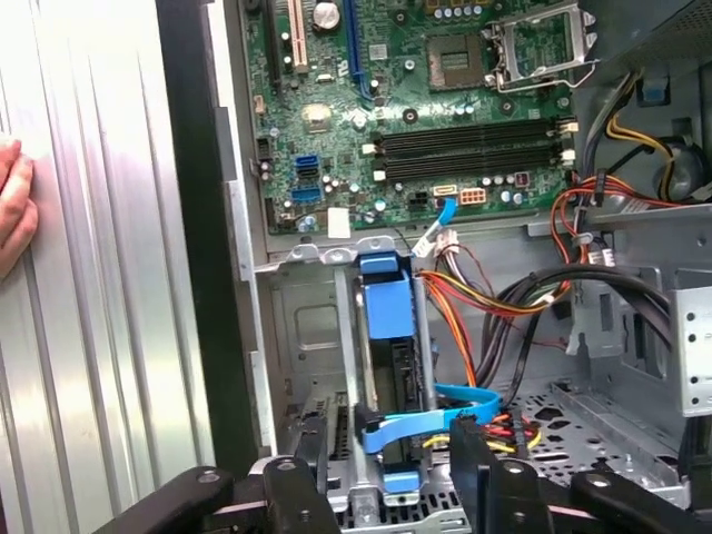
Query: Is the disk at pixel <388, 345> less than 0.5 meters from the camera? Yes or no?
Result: Yes
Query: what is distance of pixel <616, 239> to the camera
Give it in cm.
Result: It's about 31.0 centimeters away.
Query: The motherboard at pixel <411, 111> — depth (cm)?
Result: Maybe 34.4 centimeters.
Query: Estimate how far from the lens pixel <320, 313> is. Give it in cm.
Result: That's 37.0 centimeters.
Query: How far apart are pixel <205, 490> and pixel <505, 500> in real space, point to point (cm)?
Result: About 6.5 centimeters, straight-line.
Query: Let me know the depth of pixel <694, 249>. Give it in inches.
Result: Approximately 9.3 inches.
